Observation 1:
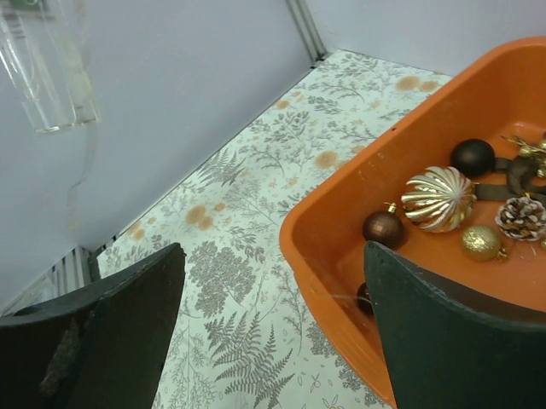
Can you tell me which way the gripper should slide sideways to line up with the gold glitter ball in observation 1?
Right.
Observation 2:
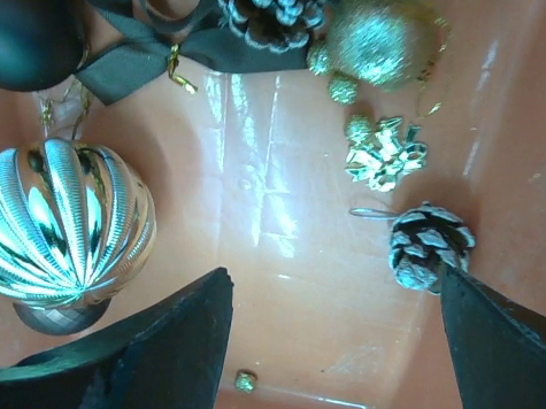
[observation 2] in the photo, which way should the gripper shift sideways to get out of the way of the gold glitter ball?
Left.
